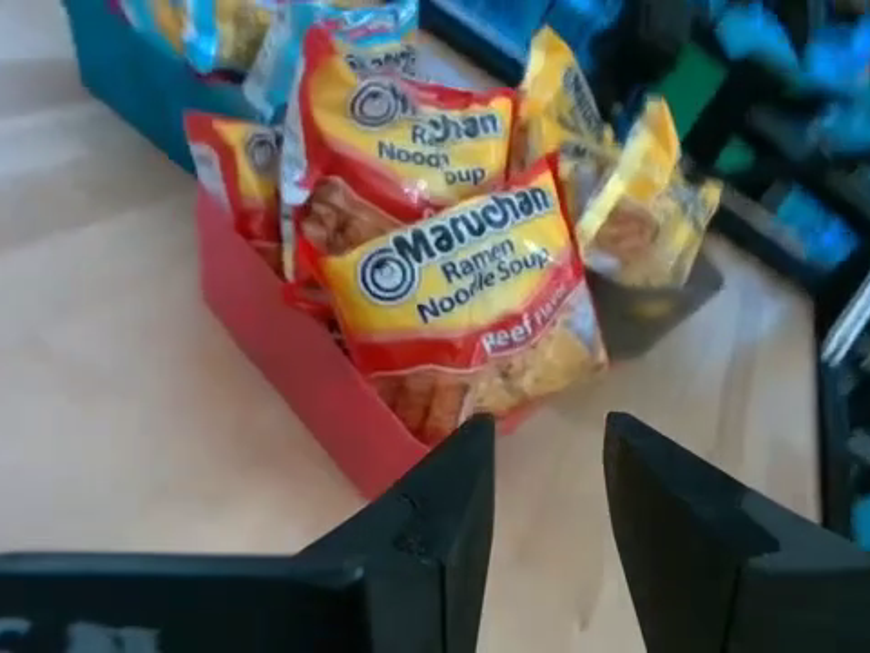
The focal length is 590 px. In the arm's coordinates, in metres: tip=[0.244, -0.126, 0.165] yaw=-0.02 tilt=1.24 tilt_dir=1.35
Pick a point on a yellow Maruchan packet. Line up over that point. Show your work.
Yellow Maruchan packet: at (651, 209)
Spot straight below the gripper: below the image
Error right in the image ≈ 0.118 m
Error up in the image ≈ 0.240 m
Image right, in the arm's axes = (cos(yaw), sin(yaw)) = (cos(-0.02), sin(-0.02)) = (1.000, -0.020)
Image up, in the arm's axes = (-sin(yaw), cos(yaw)) = (0.020, 1.000)
Move = error right × image right + error up × image up = 0.118 × (1.000, -0.020) + 0.240 × (0.020, 1.000) = (0.123, 0.238) m
Target = tip + move = (0.244, -0.126) + (0.123, 0.238) = (0.367, 0.112) m
Distance to move = √(0.123² + 0.238²) = 0.268 m
Lined up to begin with (within 0.02 m)? 0.268 ≥ 0.02, so no
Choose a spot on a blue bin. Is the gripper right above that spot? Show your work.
Blue bin: at (138, 78)
Spot straight below the gripper: below the image
Error right in the image ≈ -0.175 m
Error up in the image ≈ 0.282 m
Image right, in the arm's axes = (cos(yaw), sin(yaw)) = (cos(-0.02), sin(-0.02)) = (1.000, -0.020)
Image up, in the arm's axes = (-sin(yaw), cos(yaw)) = (0.020, 1.000)
Move = error right × image right + error up × image up = -0.175 × (1.000, -0.020) + 0.282 × (0.020, 1.000) = (-0.169, 0.285) m
Target = tip + move = (0.244, -0.126) + (-0.169, 0.285) = (0.075, 0.159) m
Distance to move = √((-0.169)² + 0.285²) = 0.331 m
Lined up (within 0.02 m)? 0.331 ≥ 0.02, so no
